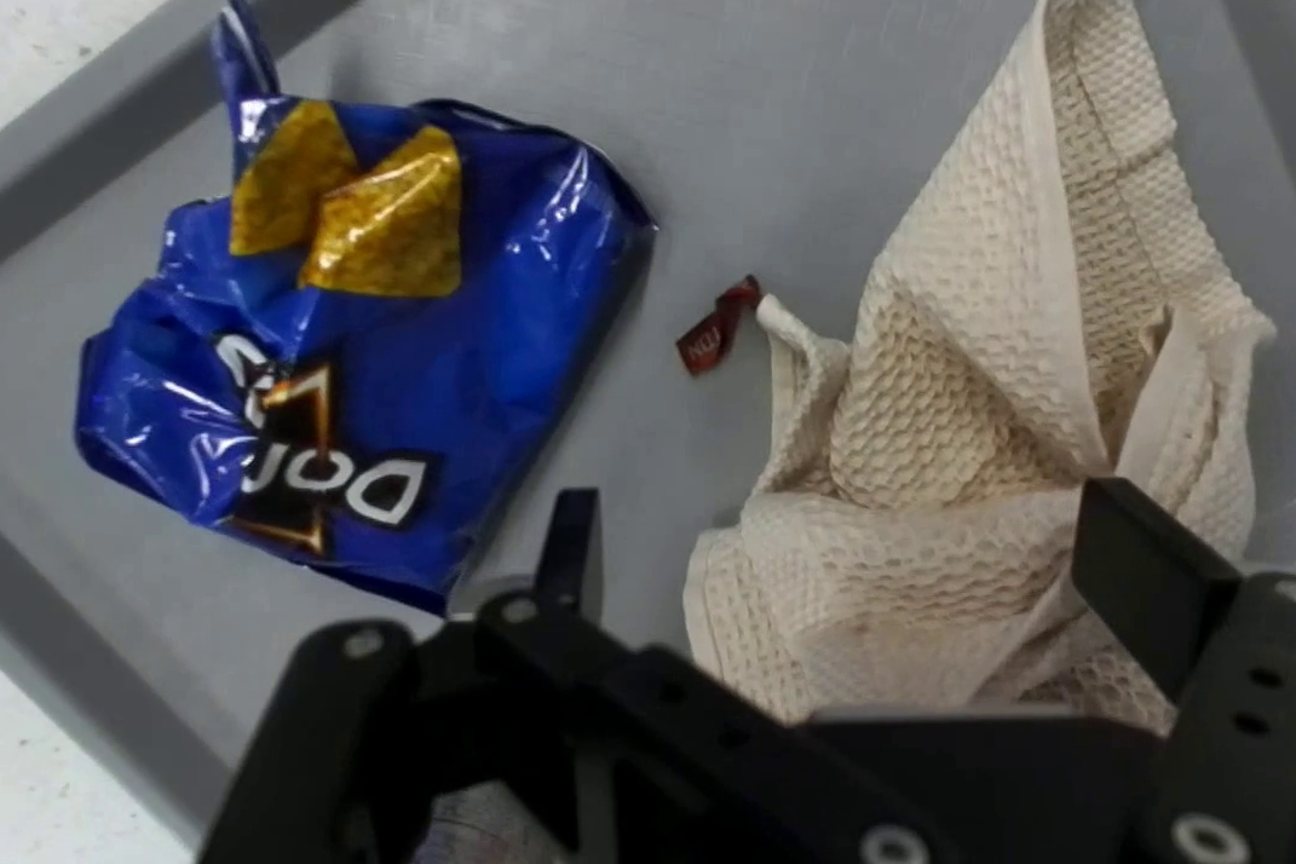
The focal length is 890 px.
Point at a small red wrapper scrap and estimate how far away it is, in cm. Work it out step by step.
Pixel: (718, 328)
Edges: (685, 366), (759, 287)
Size in pixels = sqrt((759 - 685)^2 + (366 - 287)^2) = 108 px
Actual size: about 3.1 cm
Depth = focal length * actual size / size in pixels = 890 * 3.1 / 108 = 25.5 cm
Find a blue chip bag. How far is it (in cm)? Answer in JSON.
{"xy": [496, 345], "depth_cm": 22.0}
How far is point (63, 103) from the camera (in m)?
0.22
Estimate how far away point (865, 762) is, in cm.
9.0
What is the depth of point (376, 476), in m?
0.22
